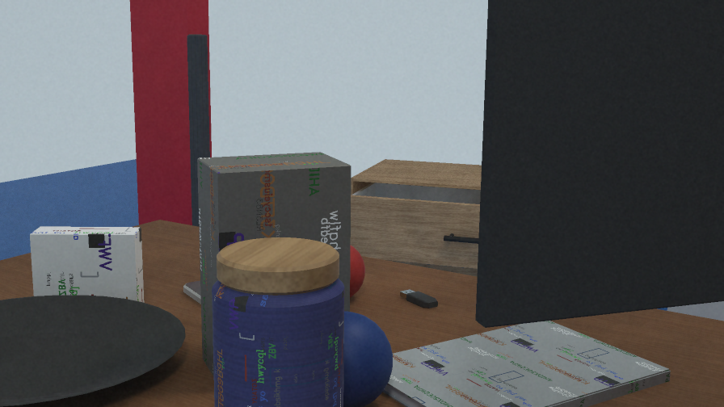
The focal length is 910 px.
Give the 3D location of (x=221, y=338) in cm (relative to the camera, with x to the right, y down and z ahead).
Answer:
(-7.4, 7.2, 48.3)

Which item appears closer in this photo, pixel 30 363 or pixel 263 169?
pixel 263 169

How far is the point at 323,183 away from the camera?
2.124 feet

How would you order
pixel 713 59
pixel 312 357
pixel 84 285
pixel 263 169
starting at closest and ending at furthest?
1. pixel 713 59
2. pixel 312 357
3. pixel 263 169
4. pixel 84 285

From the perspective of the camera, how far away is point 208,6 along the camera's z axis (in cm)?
282.9

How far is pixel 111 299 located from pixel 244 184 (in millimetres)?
232

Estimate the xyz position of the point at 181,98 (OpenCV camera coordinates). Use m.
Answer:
(-0.560, -0.325, 2.828)

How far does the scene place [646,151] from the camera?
37.4 centimetres

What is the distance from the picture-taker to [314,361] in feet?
1.570

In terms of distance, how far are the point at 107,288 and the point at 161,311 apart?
2.98 inches

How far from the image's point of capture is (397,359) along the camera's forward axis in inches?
27.08

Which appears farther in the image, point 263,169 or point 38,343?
point 38,343

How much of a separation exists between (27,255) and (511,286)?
2.499 feet

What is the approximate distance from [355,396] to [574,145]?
0.289m

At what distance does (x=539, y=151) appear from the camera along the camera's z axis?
358 millimetres

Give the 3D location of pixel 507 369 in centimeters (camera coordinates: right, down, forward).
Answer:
(10.7, 12.2, 67.2)

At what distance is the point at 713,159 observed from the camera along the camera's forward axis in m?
0.386

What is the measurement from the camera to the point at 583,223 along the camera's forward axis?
1.218 ft

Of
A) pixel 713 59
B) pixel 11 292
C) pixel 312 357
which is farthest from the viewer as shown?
pixel 11 292

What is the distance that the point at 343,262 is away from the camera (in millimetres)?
665

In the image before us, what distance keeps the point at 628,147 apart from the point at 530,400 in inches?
11.56

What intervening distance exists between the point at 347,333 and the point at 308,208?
0.100 meters

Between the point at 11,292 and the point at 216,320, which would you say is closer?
the point at 216,320
